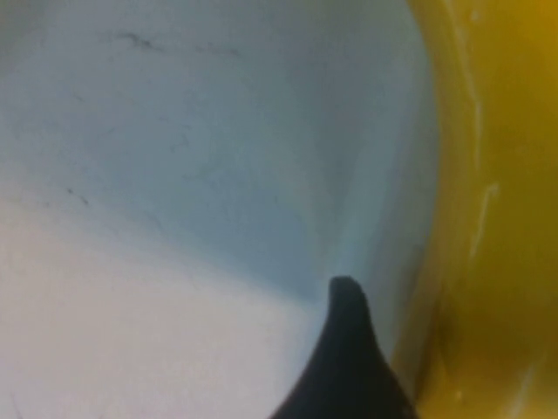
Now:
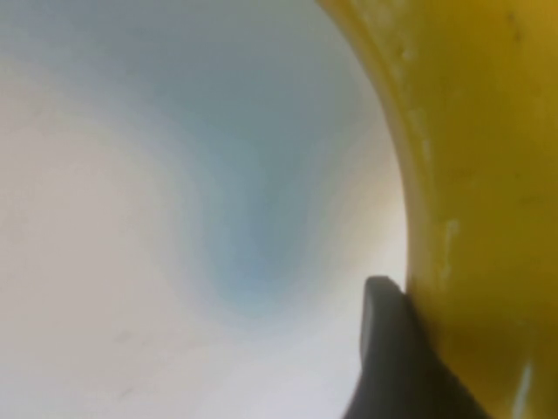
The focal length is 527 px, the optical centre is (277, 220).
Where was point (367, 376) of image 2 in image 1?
on the gripper
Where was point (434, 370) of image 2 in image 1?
on the gripper
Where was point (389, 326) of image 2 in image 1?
on the gripper
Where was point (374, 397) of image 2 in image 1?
on the gripper
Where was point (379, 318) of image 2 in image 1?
on the gripper
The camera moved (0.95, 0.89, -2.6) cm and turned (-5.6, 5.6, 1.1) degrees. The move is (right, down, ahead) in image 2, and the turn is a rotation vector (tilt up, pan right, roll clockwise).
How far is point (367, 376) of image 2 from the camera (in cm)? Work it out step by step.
Same point in image 1: it moves with the camera, so can't triangulate
Depth by eye ≈ 7.6 cm
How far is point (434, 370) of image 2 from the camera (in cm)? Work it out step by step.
Same point in image 1: it moves with the camera, so can't triangulate
Depth by eye ≈ 7.8 cm
